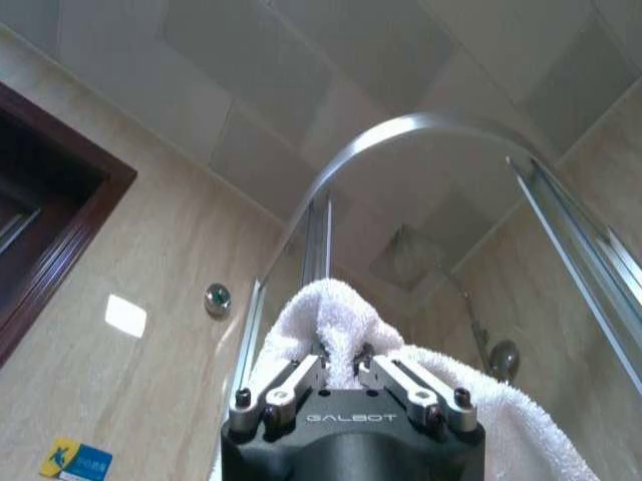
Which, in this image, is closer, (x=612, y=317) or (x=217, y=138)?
(x=612, y=317)

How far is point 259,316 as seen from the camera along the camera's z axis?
1.19 metres

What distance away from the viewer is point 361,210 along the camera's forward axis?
150.1 cm

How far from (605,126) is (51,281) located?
1913 mm

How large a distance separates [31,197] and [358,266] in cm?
129.0

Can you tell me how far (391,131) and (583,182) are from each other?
870 millimetres

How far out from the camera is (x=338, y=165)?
980 millimetres

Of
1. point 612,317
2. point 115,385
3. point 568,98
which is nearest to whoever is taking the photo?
point 612,317

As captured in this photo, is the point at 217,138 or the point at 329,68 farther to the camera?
the point at 217,138

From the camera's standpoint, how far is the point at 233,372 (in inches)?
41.51

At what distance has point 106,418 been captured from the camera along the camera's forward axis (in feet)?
2.65

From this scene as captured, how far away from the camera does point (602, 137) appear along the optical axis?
1.26 m

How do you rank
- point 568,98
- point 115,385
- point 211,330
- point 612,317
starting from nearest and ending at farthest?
point 612,317 → point 115,385 → point 211,330 → point 568,98

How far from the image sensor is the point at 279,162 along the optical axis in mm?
1428

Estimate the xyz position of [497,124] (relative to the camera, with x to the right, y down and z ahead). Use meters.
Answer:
(0.481, -0.252, 0.913)

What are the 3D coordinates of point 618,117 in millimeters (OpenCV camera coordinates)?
(1113, -361, 1239)

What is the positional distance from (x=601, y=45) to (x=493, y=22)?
388 millimetres

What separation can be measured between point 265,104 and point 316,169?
293mm

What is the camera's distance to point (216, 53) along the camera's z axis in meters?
1.23

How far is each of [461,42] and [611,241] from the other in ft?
2.26

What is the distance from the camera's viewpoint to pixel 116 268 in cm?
101.2

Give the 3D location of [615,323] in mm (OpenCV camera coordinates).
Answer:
(552, 113, 619)
